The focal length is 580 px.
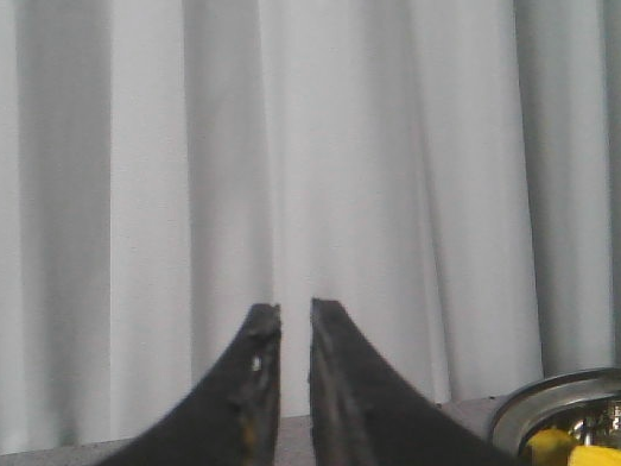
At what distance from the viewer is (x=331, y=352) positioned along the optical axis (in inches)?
3.56

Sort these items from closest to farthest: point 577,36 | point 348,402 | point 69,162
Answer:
1. point 348,402
2. point 69,162
3. point 577,36

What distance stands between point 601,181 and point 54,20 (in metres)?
0.630

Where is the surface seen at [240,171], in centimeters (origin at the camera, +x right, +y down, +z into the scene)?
(-7.9, -6.9, 65.1)

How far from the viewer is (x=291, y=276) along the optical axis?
0.665 m

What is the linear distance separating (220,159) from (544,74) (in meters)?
0.390

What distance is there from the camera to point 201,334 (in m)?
0.650

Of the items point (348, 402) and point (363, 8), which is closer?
point (348, 402)

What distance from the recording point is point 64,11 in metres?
0.595

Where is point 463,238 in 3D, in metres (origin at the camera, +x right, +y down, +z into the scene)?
(0.177, 0.006, 0.684)

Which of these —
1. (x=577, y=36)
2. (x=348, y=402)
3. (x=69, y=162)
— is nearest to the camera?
(x=348, y=402)

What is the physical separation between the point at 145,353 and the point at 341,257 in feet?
0.781

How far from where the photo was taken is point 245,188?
2.145ft

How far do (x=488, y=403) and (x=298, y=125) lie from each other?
378 mm

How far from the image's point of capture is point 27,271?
0.603 m

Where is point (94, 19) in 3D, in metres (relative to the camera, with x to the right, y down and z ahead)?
(-0.228, -0.225, 0.606)

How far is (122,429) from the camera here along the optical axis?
649mm

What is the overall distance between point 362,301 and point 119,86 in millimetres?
352

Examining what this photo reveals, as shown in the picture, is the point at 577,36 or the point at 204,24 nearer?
the point at 204,24

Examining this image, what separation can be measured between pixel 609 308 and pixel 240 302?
1.431 ft

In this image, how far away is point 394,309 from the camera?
667 millimetres

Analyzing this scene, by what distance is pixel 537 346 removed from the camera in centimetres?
70.4

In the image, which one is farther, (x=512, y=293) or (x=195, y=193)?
(x=512, y=293)
